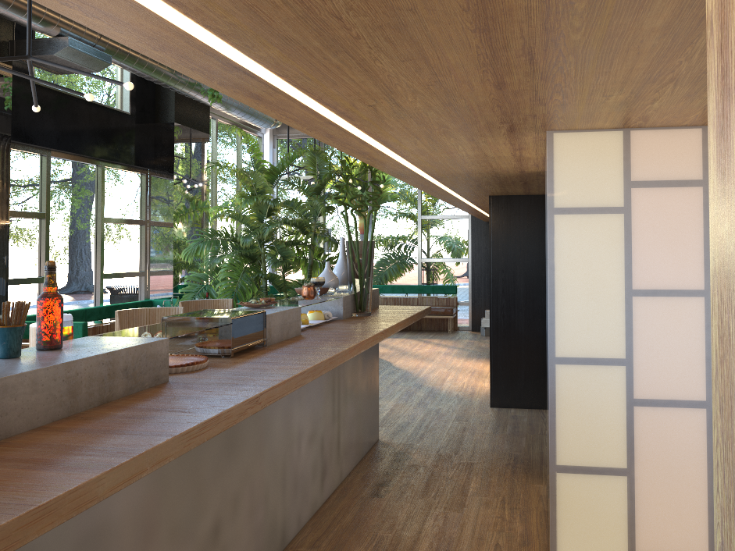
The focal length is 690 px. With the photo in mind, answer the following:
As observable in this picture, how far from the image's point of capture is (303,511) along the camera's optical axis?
3.91 metres

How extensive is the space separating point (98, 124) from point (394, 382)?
4714 millimetres

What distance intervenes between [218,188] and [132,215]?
256 centimetres

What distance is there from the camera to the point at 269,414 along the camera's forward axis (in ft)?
11.2

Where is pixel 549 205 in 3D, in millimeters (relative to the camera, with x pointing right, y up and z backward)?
(795, 305, -2970)

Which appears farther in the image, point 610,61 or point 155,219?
point 155,219

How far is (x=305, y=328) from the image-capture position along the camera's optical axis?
4090mm

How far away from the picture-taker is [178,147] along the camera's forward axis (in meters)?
9.78

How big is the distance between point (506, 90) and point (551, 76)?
0.67 ft

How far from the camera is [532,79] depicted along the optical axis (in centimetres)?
205

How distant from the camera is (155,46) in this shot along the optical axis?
1778 millimetres

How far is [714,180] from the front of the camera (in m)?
0.76

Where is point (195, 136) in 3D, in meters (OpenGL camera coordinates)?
(-2.50, 2.03, -10.23)

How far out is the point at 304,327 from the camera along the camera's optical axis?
3997 millimetres

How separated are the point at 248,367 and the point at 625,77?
174 cm

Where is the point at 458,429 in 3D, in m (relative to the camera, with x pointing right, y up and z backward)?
(0.76, -1.29, -5.86)

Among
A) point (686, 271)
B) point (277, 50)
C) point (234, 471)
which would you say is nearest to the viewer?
point (277, 50)

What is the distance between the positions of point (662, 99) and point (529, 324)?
14.3 feet

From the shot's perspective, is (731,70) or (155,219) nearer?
(731,70)

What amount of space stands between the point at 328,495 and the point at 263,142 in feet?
33.5

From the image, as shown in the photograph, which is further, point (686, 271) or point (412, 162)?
point (412, 162)

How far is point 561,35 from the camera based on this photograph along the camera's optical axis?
1.62m

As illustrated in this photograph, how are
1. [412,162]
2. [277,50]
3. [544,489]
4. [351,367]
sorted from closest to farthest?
[277,50] → [412,162] → [544,489] → [351,367]
